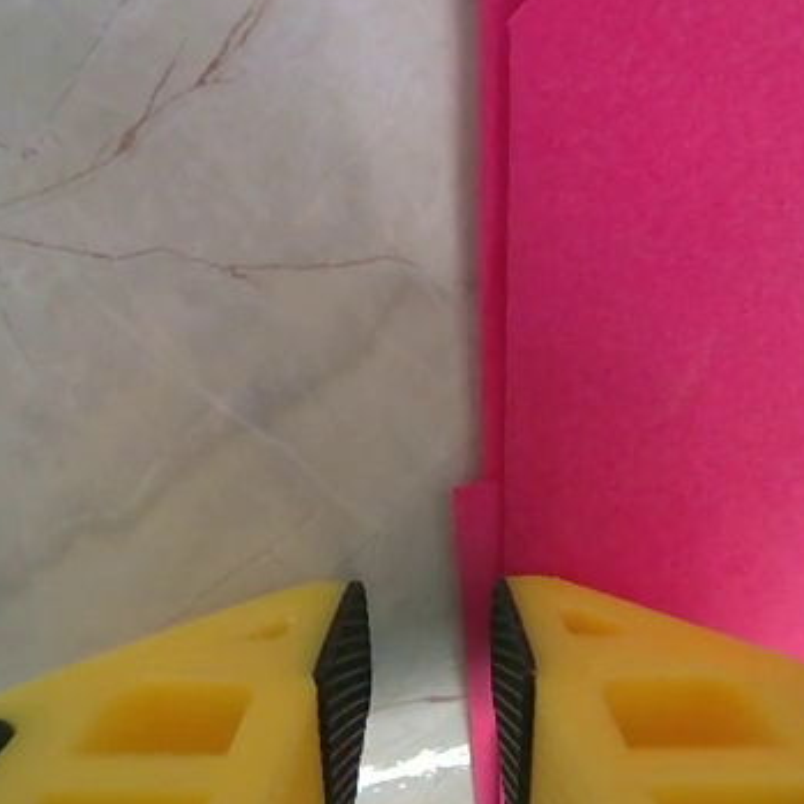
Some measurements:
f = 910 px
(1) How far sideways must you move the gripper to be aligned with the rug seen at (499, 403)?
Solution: Not in the image
